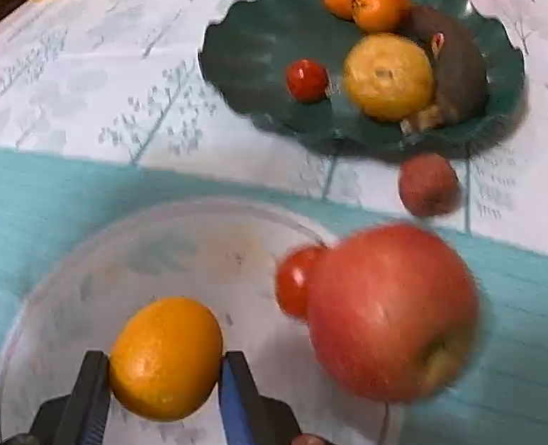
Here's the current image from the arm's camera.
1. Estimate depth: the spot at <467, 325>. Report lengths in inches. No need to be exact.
5 inches.
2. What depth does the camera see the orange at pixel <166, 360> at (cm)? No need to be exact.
10 centimeters.
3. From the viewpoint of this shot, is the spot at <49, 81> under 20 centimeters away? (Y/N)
N.
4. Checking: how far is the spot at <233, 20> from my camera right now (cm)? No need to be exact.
33 centimeters.
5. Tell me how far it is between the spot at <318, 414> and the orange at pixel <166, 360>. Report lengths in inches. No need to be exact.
4 inches.
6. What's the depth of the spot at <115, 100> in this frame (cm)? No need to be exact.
32 centimeters.
